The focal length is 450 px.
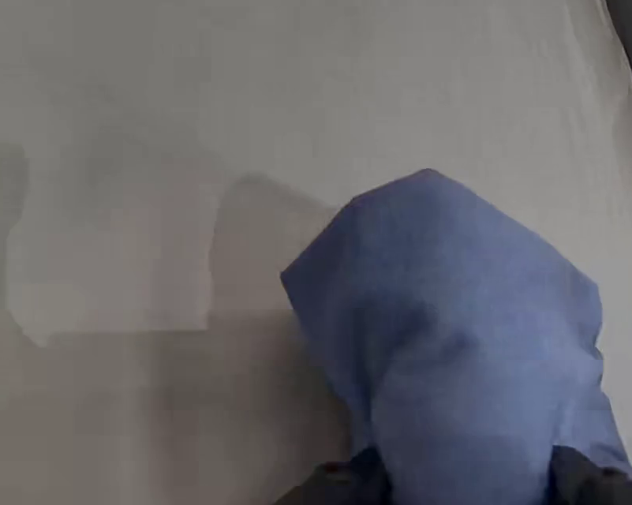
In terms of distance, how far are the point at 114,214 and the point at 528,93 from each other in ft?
1.106

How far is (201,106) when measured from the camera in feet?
0.462

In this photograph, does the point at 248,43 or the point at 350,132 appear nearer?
the point at 248,43

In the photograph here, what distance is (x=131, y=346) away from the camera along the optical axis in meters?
0.114

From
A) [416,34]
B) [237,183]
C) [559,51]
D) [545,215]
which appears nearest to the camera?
[237,183]

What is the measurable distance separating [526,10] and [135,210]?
0.432 m

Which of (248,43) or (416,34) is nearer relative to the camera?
(248,43)

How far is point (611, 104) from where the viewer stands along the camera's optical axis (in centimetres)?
57.8

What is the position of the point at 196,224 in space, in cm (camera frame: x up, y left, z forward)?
(0.8, 3.6, 13.3)

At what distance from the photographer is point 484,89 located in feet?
0.907

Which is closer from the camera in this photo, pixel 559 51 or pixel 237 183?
pixel 237 183

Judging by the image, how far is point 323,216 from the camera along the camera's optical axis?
0.164 metres

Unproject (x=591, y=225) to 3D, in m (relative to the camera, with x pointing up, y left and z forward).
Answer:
(0.029, -0.267, 0.381)

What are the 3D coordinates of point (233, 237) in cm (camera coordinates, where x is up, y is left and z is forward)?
(0.4, 2.6, 14.0)

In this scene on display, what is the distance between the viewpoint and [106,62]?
0.122 m

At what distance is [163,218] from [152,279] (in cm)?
1.8

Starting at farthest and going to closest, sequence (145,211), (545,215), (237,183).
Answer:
1. (545,215)
2. (237,183)
3. (145,211)

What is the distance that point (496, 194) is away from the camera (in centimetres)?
25.6

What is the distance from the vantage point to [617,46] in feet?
2.569

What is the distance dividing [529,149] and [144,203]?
285mm

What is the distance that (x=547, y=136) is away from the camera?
1.112 ft

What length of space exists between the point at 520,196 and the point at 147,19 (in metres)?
0.246

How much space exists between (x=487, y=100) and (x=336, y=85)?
14.3 centimetres
